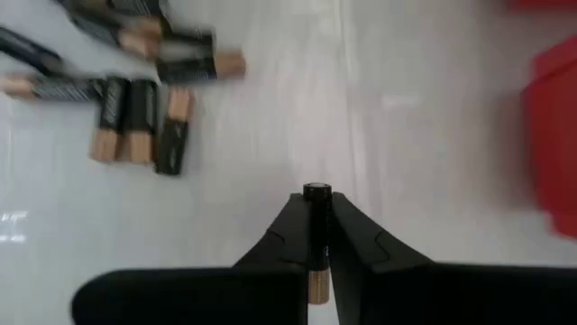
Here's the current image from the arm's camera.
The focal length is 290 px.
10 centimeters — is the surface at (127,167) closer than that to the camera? no
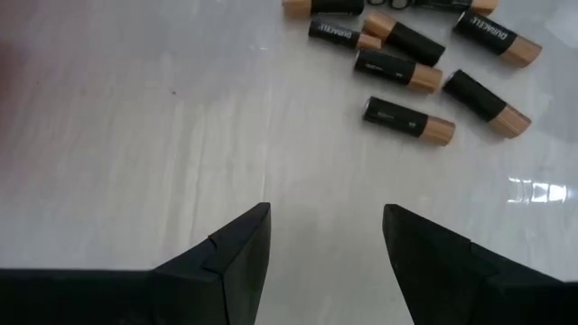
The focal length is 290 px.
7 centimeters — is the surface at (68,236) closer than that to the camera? no
